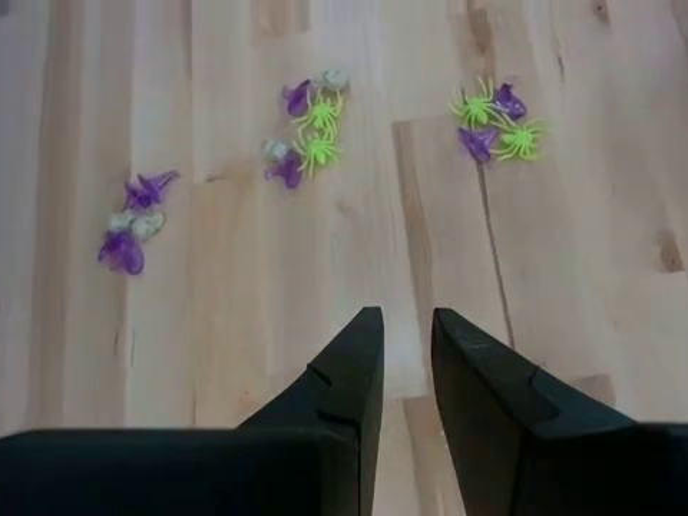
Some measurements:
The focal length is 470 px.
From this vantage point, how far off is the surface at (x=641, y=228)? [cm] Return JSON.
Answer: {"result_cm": 22.0}
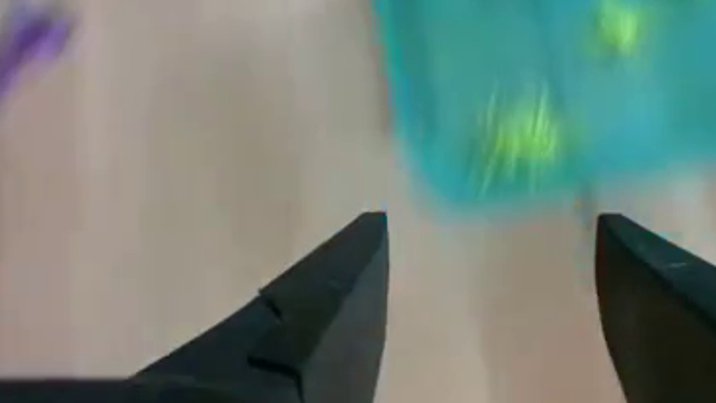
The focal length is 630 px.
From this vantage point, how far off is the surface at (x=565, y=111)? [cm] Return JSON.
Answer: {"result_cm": 23.0}
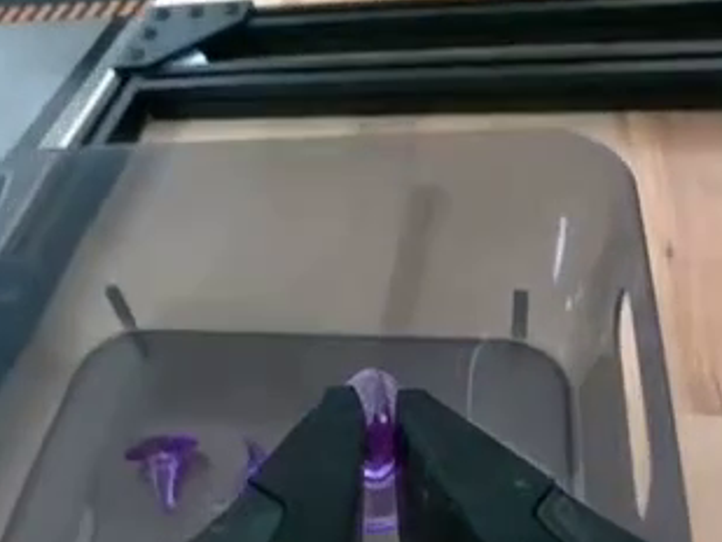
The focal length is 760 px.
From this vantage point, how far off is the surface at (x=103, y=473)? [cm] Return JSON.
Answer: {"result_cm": 24.1}
